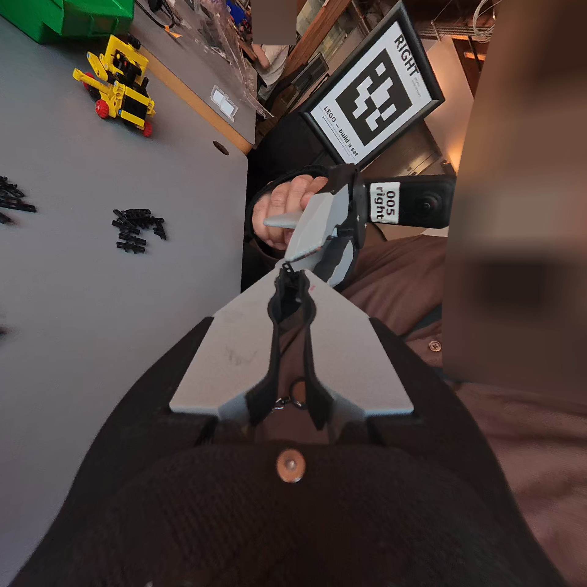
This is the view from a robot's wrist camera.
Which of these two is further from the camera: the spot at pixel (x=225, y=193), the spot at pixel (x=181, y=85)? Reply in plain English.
The spot at pixel (x=181, y=85) is more distant.

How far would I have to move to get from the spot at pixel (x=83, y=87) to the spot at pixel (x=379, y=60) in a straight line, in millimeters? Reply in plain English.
Somewhere around 667mm.

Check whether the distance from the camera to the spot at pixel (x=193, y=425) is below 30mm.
no

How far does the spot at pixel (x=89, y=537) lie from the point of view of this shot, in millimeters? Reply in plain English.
I'd say 41mm.

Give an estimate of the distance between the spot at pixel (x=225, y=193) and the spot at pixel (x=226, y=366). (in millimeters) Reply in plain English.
382mm

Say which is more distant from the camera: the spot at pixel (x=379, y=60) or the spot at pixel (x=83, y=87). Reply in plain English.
The spot at pixel (x=379, y=60) is further away.

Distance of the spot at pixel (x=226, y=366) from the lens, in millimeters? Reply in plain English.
The camera is 75mm from the spot at pixel (x=226, y=366).

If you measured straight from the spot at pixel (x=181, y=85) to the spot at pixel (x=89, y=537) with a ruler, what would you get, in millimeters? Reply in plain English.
640mm

